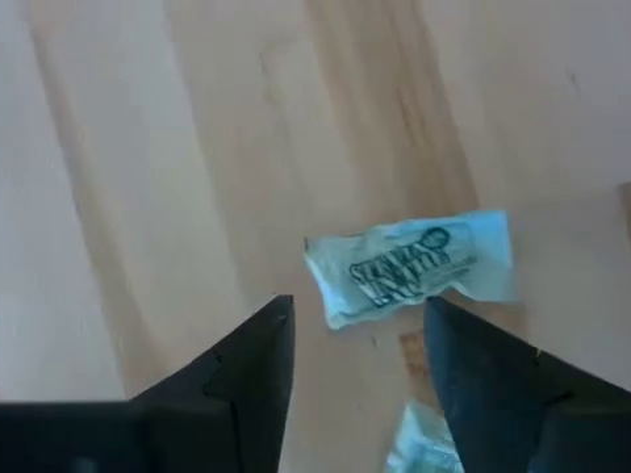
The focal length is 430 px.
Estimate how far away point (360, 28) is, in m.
0.134
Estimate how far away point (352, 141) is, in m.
0.133
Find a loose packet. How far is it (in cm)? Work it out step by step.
Position in the image: (414, 267)
Opposite edges: (317, 283), (510, 251)
Size in the image = √((510 - 317)² + (283 - 251)²) = 196 px
Actual size ≈ 5.6 cm
Distance from the camera = focal length × actual size / size in the image = 430 × 5.6 / 196 = 12.3 cm
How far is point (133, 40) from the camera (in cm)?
13.9
